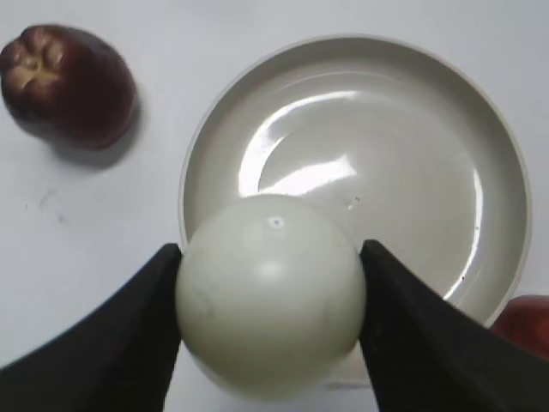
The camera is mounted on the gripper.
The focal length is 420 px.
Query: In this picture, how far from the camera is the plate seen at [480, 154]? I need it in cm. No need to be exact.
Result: about 26 cm
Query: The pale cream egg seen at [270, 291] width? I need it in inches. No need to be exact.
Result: about 2 in
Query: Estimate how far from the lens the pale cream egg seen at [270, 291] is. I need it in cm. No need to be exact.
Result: about 9 cm
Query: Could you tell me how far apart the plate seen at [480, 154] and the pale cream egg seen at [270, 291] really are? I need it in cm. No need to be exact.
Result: about 21 cm
